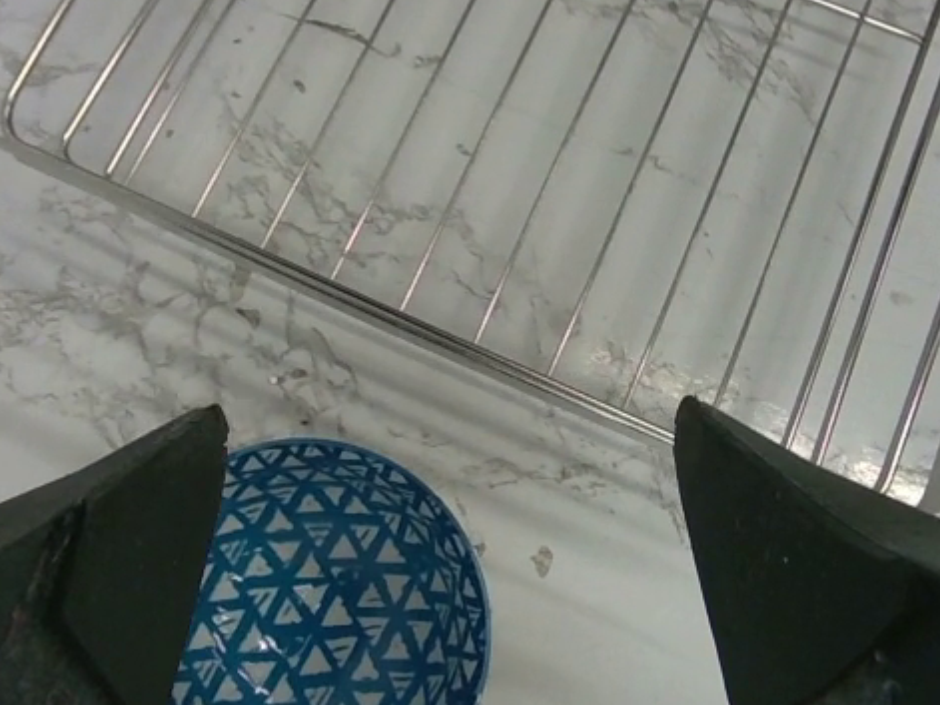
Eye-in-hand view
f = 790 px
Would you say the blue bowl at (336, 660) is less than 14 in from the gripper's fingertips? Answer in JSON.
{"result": true}
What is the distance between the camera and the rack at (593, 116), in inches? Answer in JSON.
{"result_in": 13.3}
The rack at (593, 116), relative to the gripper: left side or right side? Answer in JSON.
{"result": "right"}
